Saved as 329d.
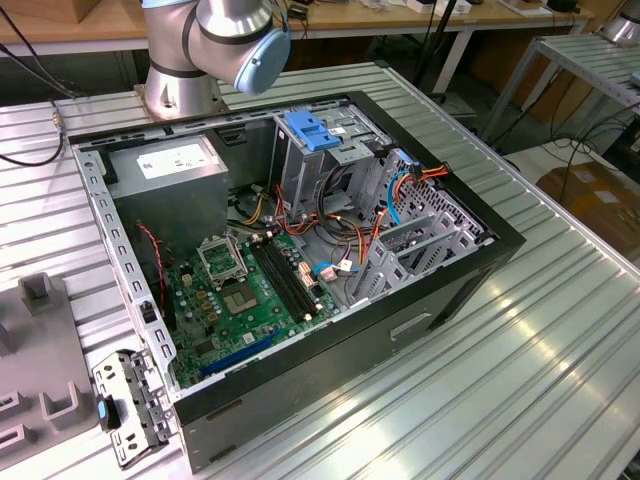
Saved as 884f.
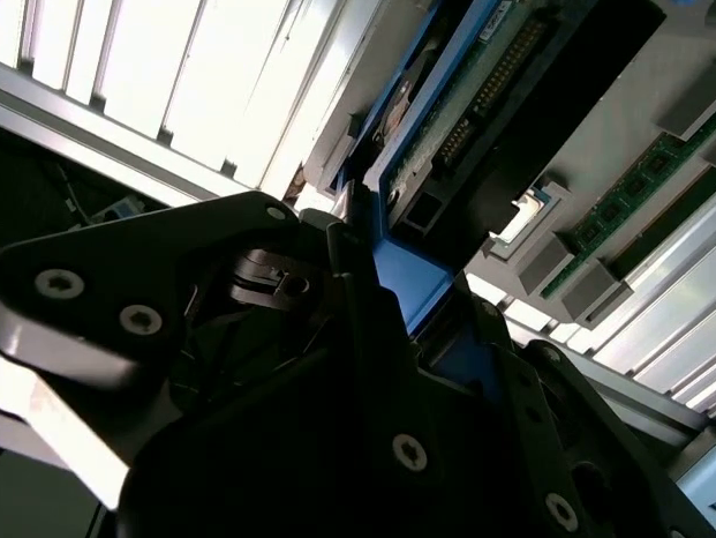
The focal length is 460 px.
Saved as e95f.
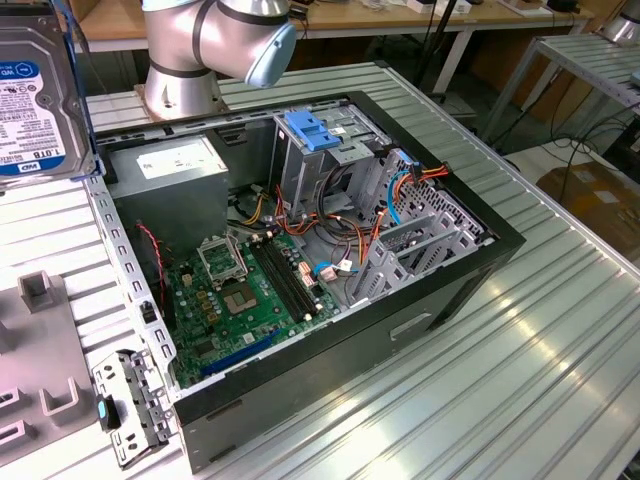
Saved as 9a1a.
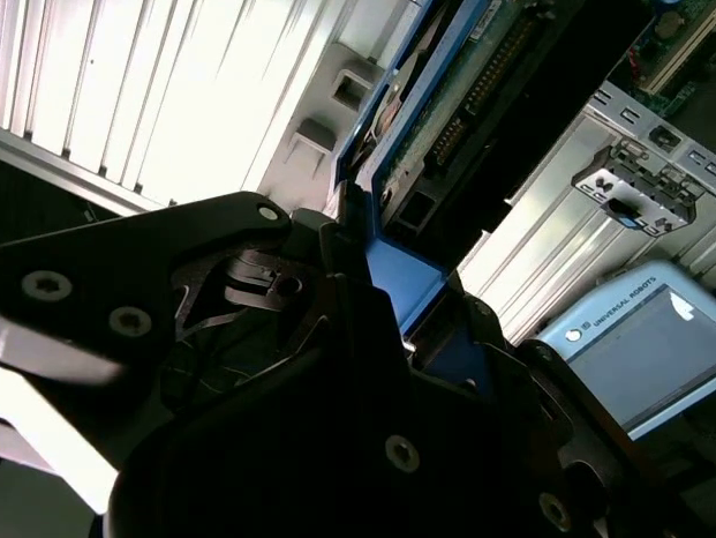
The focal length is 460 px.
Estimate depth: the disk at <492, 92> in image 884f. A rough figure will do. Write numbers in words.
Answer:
one hundred twelve millimetres
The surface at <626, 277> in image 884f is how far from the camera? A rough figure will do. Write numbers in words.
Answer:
two hundred seventy-two millimetres
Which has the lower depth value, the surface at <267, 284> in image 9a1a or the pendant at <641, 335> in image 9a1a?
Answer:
the surface at <267, 284> in image 9a1a
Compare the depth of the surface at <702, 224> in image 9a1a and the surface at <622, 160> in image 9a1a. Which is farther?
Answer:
the surface at <702, 224> in image 9a1a
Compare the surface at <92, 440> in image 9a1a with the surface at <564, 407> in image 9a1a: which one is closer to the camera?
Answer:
the surface at <92, 440> in image 9a1a
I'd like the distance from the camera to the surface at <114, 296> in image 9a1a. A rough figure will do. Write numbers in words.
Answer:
seventy millimetres
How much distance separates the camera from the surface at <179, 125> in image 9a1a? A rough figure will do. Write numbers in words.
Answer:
four hundred fifty-four millimetres
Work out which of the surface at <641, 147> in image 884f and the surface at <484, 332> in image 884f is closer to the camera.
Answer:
the surface at <484, 332> in image 884f
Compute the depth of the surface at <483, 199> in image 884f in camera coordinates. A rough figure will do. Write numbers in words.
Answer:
one hundred twenty millimetres
